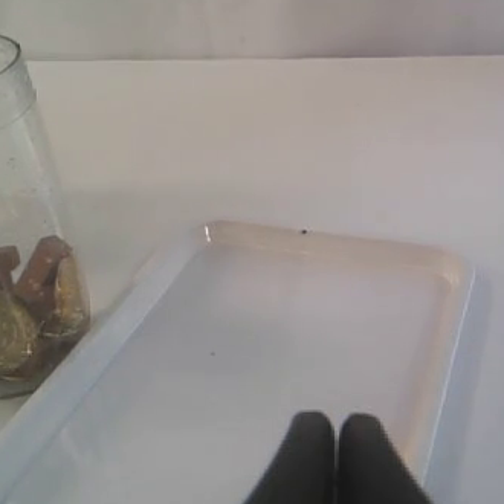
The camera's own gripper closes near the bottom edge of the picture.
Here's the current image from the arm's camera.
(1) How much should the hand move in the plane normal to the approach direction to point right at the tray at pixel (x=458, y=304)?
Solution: 6.6 cm to the right, 6.0 cm down
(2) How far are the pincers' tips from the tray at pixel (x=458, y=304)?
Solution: 25.5 cm
